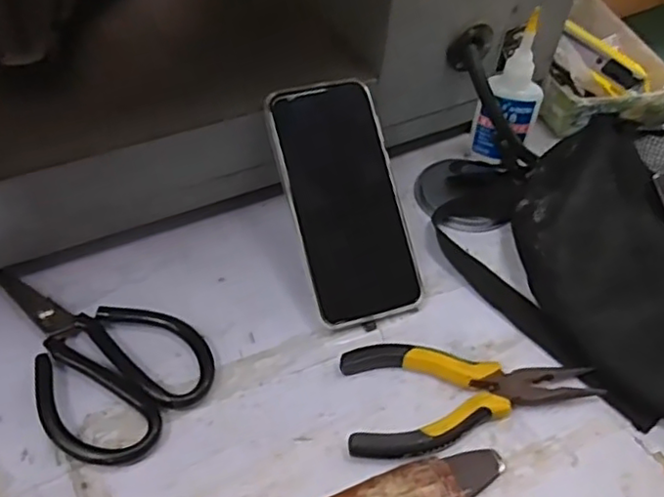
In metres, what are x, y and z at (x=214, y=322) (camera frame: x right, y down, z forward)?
(-0.078, 0.050, 0.419)

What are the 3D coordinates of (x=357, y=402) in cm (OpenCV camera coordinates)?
(1.6, 9.5, 38.6)

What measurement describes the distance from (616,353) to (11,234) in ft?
1.285

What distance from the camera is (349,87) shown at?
0.440 metres

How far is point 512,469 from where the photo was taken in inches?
14.29

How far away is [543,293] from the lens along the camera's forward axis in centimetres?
42.4

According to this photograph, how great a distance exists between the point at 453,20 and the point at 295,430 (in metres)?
0.313

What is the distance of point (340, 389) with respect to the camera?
39.1 cm

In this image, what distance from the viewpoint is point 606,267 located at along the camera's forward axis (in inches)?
16.19

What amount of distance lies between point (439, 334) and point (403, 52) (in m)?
0.205

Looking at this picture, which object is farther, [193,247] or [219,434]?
[193,247]

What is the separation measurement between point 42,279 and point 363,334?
8.98 inches

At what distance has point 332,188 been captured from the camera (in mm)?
428

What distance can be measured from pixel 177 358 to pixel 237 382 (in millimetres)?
42

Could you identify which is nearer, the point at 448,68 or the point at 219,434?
the point at 219,434

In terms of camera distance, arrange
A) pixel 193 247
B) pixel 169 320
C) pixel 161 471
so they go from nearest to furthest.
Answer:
1. pixel 161 471
2. pixel 169 320
3. pixel 193 247

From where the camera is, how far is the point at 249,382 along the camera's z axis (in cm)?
39.3

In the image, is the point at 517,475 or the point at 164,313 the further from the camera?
the point at 164,313

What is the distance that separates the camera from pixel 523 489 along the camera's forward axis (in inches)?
13.92

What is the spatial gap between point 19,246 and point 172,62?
163 mm

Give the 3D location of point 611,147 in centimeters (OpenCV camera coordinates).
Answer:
(19.3, -6.9, 43.3)

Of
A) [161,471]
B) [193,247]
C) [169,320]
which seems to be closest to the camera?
[161,471]

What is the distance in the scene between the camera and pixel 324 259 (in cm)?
41.7
